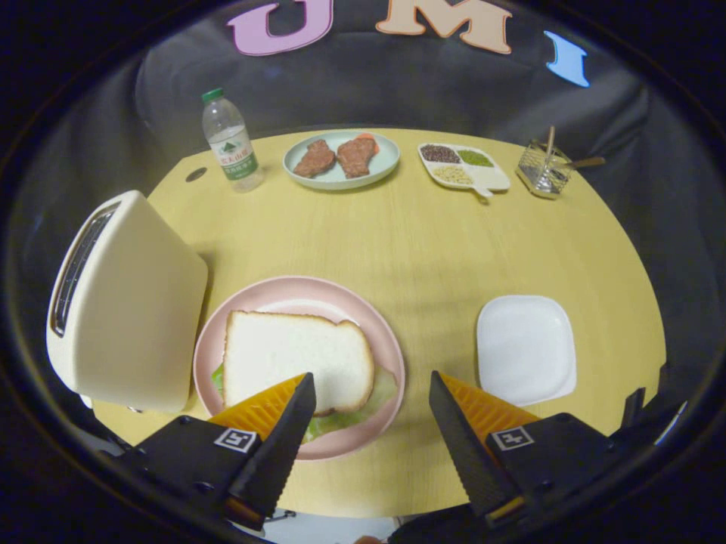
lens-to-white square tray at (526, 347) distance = 21.0 centimeters
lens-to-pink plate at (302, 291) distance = 24.8 centimeters
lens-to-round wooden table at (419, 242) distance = 30.8 centimeters
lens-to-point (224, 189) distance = 39.7 centimeters
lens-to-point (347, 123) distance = 60.2 centimeters
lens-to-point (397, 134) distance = 50.9 centimeters
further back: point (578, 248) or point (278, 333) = point (578, 248)
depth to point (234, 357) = 20.3 centimeters
